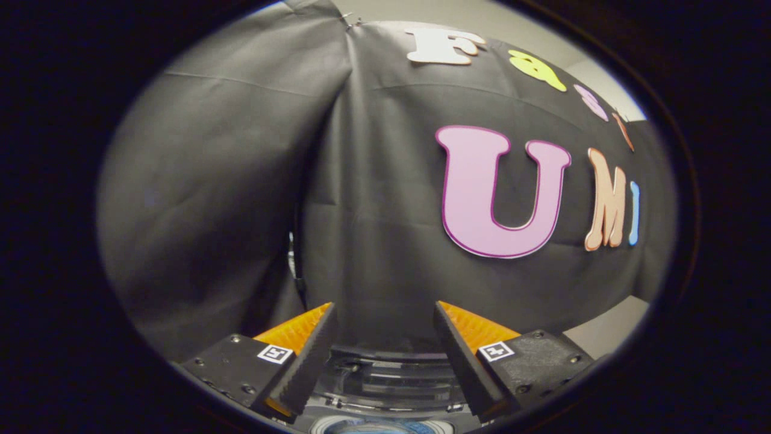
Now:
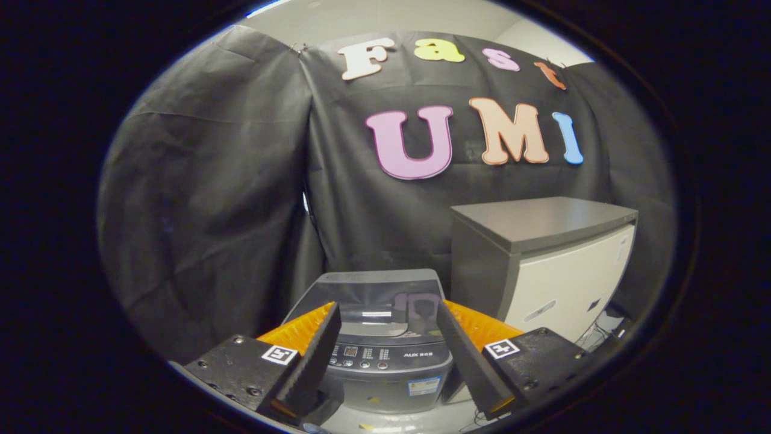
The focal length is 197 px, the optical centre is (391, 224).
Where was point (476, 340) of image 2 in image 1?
on the gripper
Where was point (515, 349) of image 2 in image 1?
on the gripper
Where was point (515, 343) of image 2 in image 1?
on the gripper
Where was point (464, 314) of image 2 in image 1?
on the gripper
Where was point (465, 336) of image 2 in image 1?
on the gripper
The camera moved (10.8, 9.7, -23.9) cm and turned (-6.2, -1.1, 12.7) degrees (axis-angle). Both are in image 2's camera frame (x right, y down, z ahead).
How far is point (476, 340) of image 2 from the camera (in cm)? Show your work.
Match in image 1: it moves with the camera, so can't triangulate
Estimated depth ≈ 8.1 cm
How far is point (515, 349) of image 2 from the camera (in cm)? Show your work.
Match in image 1: it moves with the camera, so can't triangulate
Estimated depth ≈ 5.7 cm
